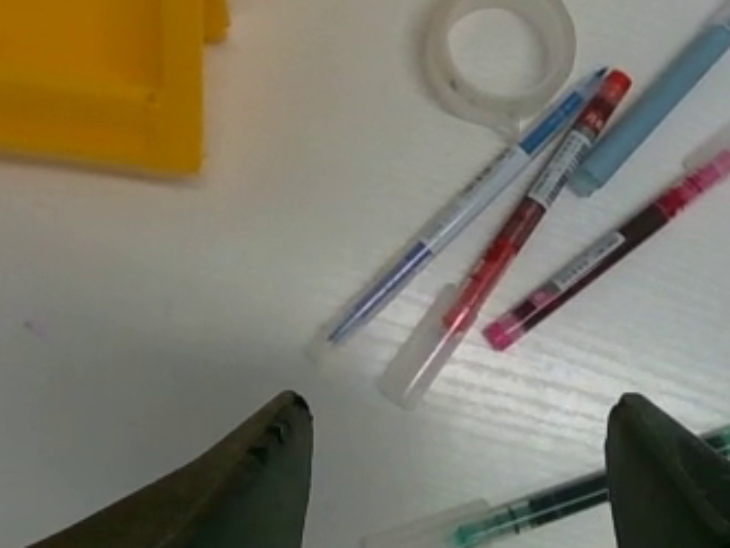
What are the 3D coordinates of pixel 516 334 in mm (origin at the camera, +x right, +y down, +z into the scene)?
(51, 20, 287)

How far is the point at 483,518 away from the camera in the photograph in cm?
28.3

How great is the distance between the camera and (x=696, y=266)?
29.6 cm

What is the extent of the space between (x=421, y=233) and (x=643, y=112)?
89 mm

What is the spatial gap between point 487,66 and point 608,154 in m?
0.05

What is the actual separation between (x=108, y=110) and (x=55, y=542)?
0.19 meters

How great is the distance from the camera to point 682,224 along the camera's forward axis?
11.71 inches

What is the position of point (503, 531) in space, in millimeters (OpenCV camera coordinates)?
(46, 85, 280)

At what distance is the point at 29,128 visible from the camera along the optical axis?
0.851ft

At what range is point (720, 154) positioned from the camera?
296 millimetres

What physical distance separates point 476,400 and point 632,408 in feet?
0.52

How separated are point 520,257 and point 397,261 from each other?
4.3 cm

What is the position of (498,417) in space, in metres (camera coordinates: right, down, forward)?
(0.046, 0.049, 0.289)

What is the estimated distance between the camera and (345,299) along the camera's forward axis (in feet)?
0.96

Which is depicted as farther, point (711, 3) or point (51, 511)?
point (711, 3)

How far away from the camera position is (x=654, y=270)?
295 millimetres

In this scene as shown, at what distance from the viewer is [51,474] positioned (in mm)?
285

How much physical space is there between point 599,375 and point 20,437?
190 millimetres

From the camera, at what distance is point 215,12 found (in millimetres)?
276
